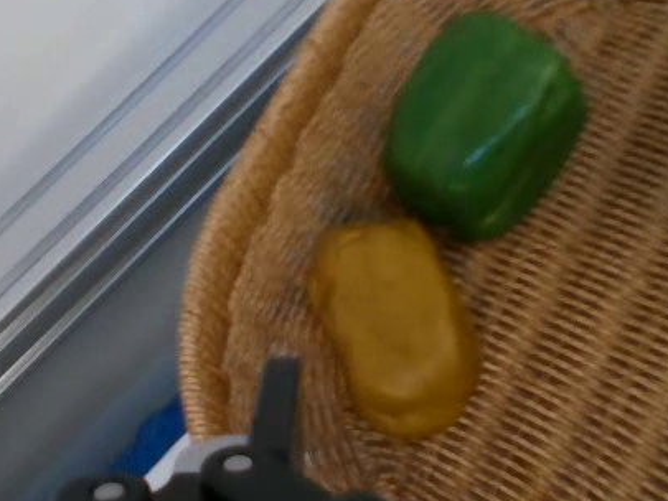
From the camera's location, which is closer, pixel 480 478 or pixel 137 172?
pixel 480 478

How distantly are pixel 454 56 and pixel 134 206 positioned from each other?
0.717 ft

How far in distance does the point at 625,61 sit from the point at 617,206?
73 millimetres

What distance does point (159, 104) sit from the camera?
1.820 ft

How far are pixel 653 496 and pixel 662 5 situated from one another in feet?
0.725

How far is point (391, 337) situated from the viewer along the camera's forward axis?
1.226 feet

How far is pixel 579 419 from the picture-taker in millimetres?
394

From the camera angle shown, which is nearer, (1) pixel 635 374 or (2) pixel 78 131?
(1) pixel 635 374

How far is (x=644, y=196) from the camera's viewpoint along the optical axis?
423 mm

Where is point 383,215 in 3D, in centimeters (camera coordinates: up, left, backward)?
(1.6, -2.2, -44.4)

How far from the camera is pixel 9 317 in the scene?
1.730ft

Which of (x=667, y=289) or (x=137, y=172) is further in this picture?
(x=137, y=172)

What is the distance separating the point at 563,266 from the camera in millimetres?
420

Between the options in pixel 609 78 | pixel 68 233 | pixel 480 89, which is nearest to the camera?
pixel 480 89

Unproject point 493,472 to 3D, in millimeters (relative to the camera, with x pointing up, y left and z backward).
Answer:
(-87, -63, -395)

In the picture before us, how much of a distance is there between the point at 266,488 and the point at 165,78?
46.2cm

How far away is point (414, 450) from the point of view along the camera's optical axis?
407 millimetres

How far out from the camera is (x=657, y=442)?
383 mm

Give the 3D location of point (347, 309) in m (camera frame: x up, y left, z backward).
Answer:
(-0.022, -0.005, -0.382)

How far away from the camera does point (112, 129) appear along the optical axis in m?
0.556

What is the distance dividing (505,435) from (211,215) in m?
0.145

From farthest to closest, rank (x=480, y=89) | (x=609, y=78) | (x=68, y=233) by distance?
(x=68, y=233) → (x=609, y=78) → (x=480, y=89)

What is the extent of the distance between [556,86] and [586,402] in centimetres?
12.5
